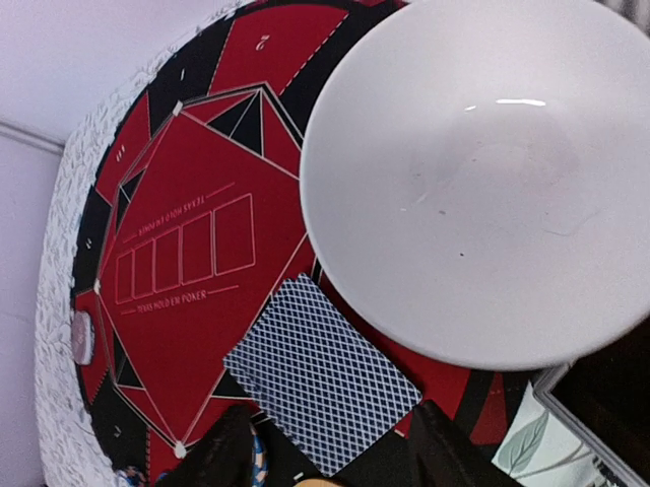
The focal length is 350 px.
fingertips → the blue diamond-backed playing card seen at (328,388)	6.2 centimetres.
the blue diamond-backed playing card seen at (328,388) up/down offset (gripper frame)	Down by 4.0 centimetres.
